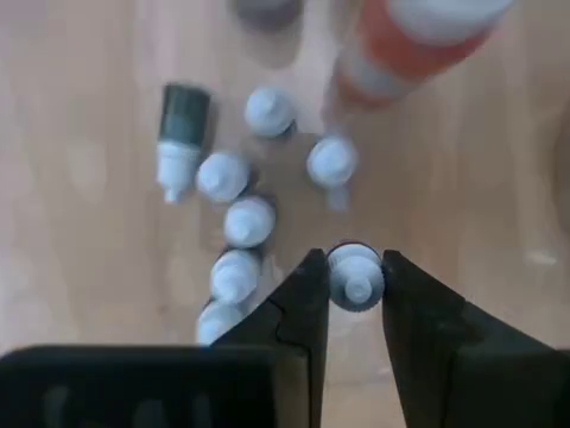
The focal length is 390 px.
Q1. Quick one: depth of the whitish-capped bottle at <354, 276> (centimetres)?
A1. 9.2 centimetres.

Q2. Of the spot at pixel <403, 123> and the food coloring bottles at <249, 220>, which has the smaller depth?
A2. The food coloring bottles at <249, 220> is nearer.

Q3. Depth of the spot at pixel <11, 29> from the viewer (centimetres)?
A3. I'd say 18.0 centimetres.

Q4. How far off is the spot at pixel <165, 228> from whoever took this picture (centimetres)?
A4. Roughly 18.9 centimetres from the viewpoint.

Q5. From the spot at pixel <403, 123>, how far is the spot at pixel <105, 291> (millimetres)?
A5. About 166 millimetres apart.

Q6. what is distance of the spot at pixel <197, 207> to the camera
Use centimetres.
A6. Close to 18.8 centimetres.

